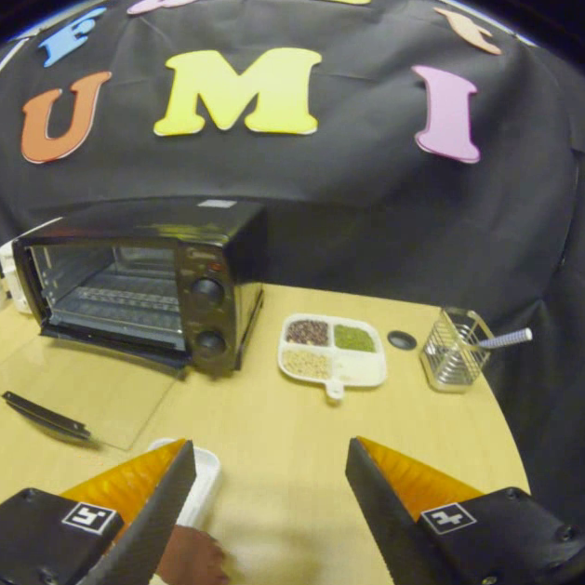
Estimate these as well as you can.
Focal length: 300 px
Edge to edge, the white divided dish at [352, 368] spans 160 millimeters.
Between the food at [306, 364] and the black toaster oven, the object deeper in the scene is the black toaster oven.
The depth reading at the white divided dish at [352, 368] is 408 millimeters.
